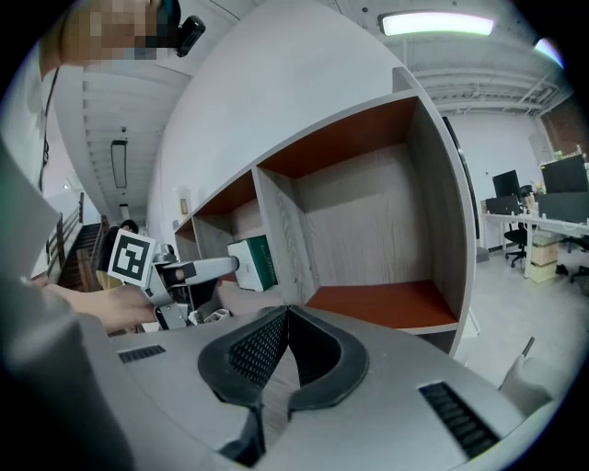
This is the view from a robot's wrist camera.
Query: In this picture, how far from the camera is the point at <309, 225>? Tell me briefly.
Result: It's 12.7 inches away.
Query: Please report the distance between the lens and the point at <203, 307>. Tell me briefly.
Result: Roughly 23.3 inches from the viewpoint.
Query: Depth comparison between the point at <320, 278> and the point at <169, 292>: which is farther? Tell me briefly.
Result: The farther one is the point at <320, 278>.
Query: how far away is the point at <317, 255> from the camera in this shot
Tell me briefly.
Result: Somewhere near 12.6 inches.
Query: Is it the point at <292, 109> or the point at <368, 144> that's farther from the camera? Tell me briefly.
Result: The point at <292, 109> sits farther back.
